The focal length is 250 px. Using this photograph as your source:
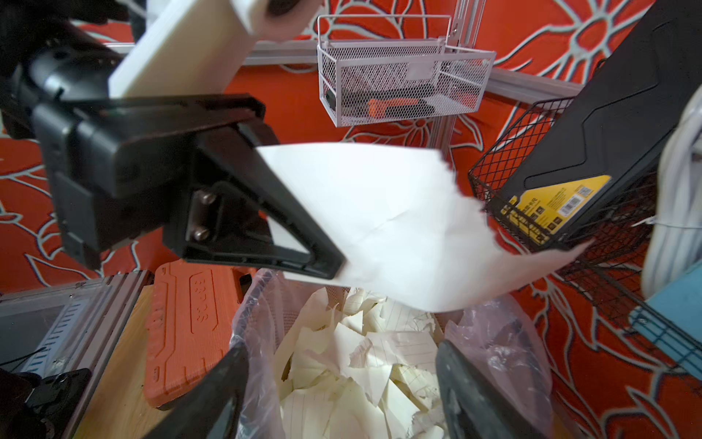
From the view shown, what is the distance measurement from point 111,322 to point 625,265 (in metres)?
0.84

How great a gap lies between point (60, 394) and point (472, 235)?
0.62 meters

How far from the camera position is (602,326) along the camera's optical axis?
1.111ft

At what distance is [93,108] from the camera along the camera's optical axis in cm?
8.0

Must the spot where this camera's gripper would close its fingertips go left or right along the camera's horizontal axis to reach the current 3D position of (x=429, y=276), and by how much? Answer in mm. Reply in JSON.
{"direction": "right", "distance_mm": 33}

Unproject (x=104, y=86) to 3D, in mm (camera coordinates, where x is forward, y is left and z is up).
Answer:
(107, 104, 52)

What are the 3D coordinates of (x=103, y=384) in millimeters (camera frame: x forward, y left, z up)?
(404, 395, -263)

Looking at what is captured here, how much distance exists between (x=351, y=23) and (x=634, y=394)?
2.139 ft

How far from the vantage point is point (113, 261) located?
563 mm

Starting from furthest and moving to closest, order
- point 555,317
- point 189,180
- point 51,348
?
point 51,348 > point 555,317 > point 189,180

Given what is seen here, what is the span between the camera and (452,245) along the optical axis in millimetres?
84

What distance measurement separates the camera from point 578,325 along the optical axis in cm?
36.7

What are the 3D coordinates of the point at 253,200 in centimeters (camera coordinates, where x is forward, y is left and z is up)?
(10.6, 3.9, 0.5)

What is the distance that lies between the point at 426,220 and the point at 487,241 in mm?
20

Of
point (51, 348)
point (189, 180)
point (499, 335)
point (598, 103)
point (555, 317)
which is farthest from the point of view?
point (51, 348)

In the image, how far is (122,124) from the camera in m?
0.08

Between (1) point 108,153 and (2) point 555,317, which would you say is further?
(2) point 555,317

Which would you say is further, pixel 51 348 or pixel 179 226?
pixel 51 348

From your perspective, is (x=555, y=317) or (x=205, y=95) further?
(x=555, y=317)

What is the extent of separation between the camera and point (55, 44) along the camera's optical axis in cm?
11.1

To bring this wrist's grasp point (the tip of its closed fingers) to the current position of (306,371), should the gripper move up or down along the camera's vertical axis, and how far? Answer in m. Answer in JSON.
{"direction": "down", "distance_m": 0.096}

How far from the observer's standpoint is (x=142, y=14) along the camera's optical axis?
0.10 metres

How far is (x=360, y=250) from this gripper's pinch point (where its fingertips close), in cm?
3.9

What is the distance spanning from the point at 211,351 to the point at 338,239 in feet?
1.31

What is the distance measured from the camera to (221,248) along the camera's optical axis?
0.12 m

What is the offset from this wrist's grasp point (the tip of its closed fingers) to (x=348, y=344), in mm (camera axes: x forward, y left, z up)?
(162, -4, -76)

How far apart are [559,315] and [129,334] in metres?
0.76
